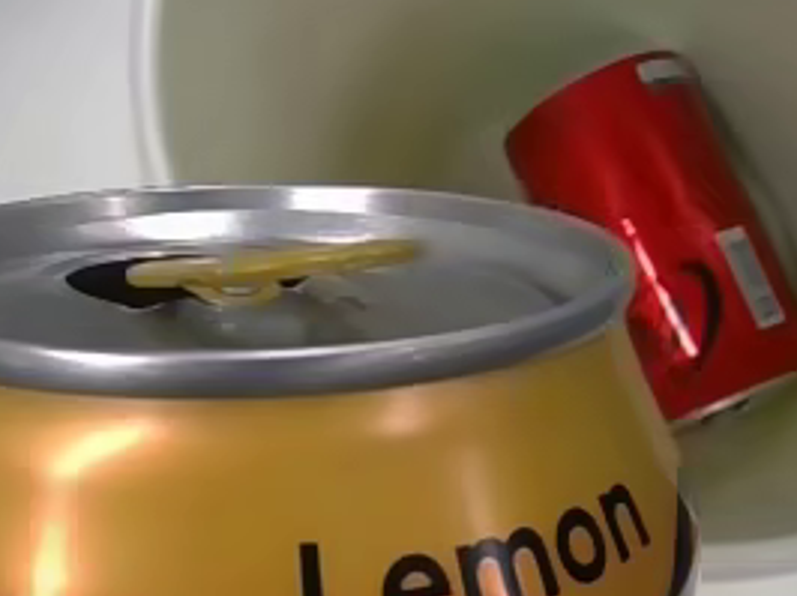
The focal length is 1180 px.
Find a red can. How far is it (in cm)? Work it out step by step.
Location: (666, 235)
Edges: (576, 81), (770, 391)
Apparent span = sqrt((770 - 576)**2 + (391 - 81)**2) = 366 px
Physical span ~ 11.7 cm
Distance from the camera = focal length * physical span / apparent span = 1180 * 11.7 / 366 = 37.7 cm
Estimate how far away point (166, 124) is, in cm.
23.9
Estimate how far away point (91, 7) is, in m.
0.496
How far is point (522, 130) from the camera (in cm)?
40.2
